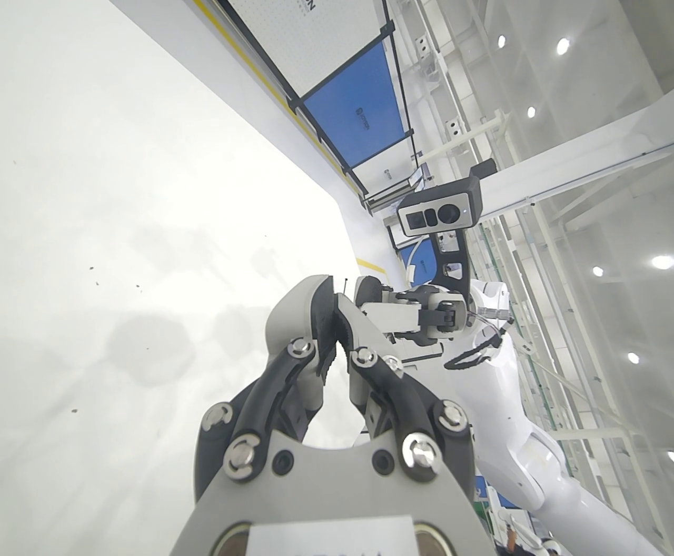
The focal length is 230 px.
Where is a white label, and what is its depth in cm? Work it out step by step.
Location: (373, 535)
Edges: (249, 535), (414, 535)
Size in pixels = 414 - 249 = 165 px
Real size ≈ 3.5 cm
Depth = focal length · real size / size in pixels = 230 · 3.5 / 165 = 4.9 cm
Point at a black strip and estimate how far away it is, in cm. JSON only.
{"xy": [389, 28], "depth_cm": 182.7}
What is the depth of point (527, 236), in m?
4.285
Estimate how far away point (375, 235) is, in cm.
352.4
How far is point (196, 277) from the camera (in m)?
0.237
